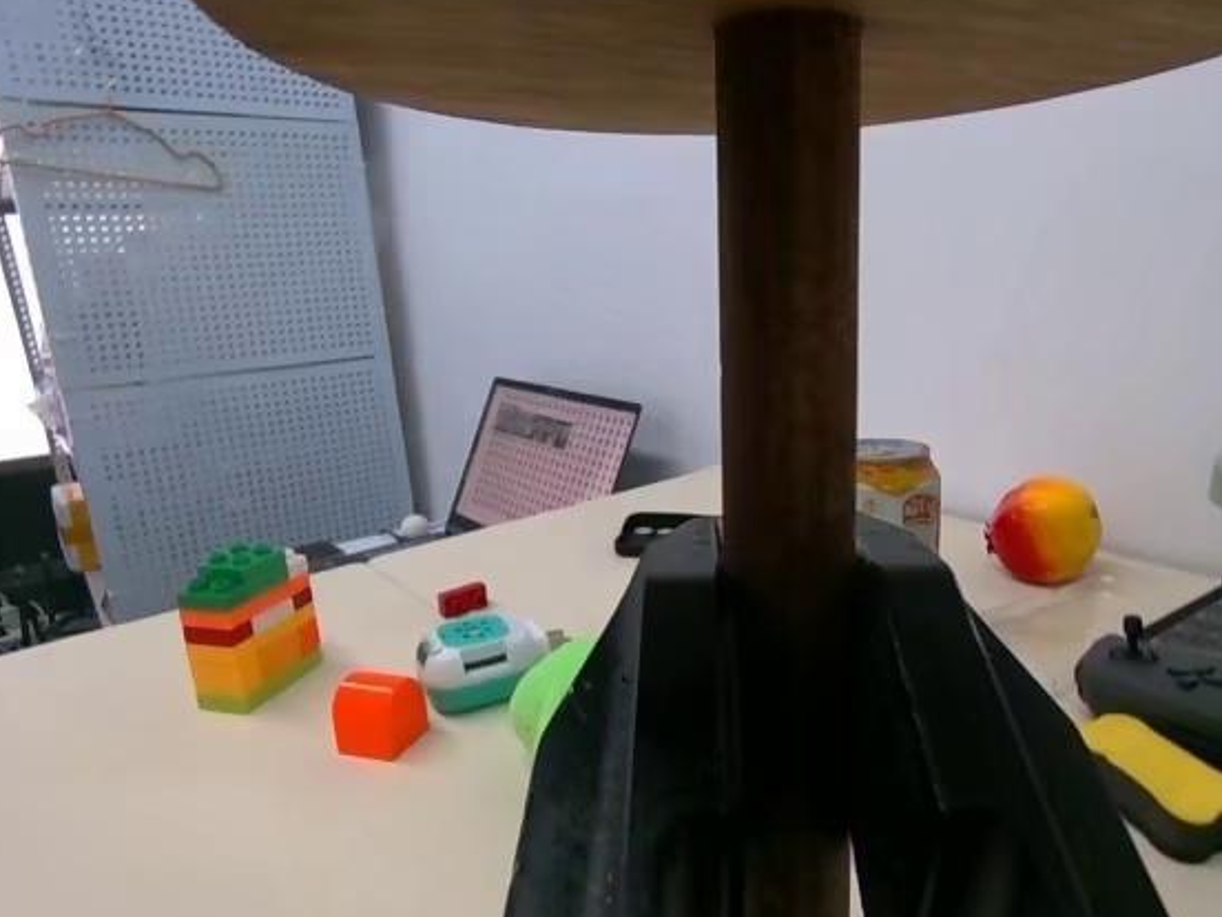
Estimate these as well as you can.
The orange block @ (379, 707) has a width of 2 inches.
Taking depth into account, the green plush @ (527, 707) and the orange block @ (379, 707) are 3 inches apart.
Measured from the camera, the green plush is 15 inches away.
